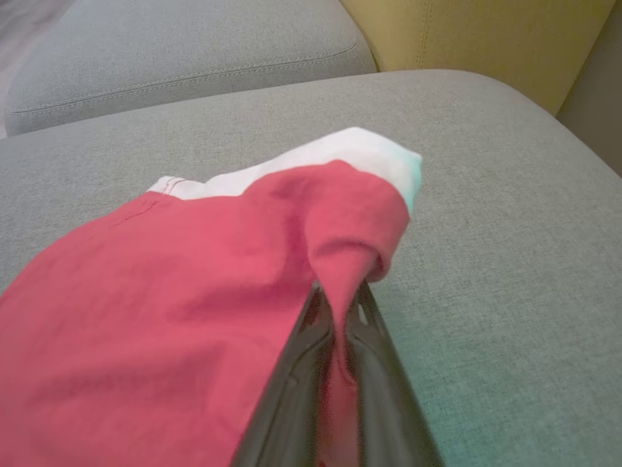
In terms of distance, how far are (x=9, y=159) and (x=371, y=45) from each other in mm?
494

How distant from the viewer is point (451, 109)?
296 mm

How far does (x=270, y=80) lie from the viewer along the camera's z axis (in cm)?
47.0

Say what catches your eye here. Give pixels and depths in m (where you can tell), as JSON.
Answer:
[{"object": "red garment", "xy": [166, 292]}, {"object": "grey cushion", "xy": [536, 259], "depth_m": 0.178}]

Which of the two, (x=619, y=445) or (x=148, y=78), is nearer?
(x=619, y=445)

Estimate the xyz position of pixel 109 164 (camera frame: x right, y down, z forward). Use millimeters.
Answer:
(-157, -53, 264)

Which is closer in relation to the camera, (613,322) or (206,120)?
(613,322)

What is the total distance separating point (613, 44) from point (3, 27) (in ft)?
9.45

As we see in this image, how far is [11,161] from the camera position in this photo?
0.28 metres

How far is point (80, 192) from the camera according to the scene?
0.793 feet

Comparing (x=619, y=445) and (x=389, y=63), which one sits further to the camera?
(x=389, y=63)

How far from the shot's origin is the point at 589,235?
0.622ft

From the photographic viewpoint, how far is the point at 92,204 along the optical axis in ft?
0.76

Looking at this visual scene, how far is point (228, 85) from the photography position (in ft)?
1.52

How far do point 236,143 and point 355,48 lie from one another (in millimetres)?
335

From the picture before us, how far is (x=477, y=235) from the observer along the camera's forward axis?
19.3cm

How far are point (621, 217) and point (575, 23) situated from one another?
0.38 metres

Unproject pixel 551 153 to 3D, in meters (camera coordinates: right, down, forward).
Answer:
(0.198, -0.067, 0.252)
